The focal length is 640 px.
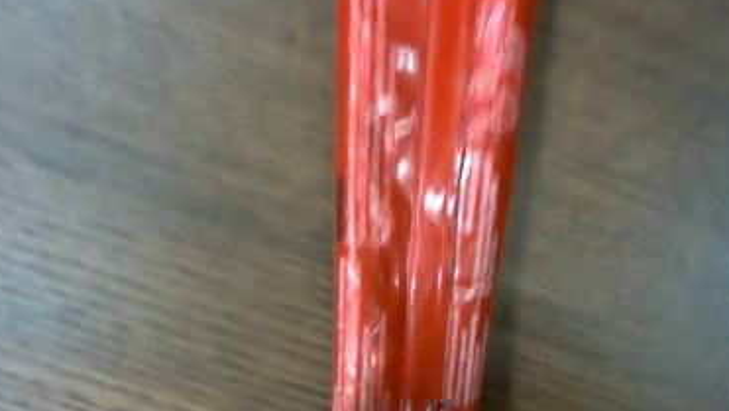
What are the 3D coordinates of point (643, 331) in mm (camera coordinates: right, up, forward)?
(52, -24, 115)

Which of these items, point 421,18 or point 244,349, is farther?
point 244,349

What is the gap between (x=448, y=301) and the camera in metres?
0.099

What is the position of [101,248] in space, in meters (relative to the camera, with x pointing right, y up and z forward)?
(-0.047, -0.008, 0.118)

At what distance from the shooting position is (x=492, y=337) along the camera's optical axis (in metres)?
0.117

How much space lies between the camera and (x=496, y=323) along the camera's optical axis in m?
0.116

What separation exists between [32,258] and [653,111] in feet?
0.368

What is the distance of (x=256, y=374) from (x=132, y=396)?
26 millimetres

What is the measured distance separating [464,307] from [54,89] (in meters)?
0.076

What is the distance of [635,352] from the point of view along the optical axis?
0.116 meters

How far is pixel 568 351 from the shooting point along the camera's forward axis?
117mm

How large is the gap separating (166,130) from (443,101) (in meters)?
0.048

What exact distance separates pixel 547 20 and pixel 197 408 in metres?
0.097

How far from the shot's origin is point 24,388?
12.8cm

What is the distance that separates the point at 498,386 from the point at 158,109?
0.079 m

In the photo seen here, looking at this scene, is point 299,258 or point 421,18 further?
point 299,258

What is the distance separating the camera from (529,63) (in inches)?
4.04

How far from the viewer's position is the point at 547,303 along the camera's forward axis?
0.376 feet

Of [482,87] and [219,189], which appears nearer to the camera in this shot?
[482,87]

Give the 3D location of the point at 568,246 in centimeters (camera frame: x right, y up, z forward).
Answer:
(3.6, -0.7, 11.1)

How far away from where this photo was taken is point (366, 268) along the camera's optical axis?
97 millimetres
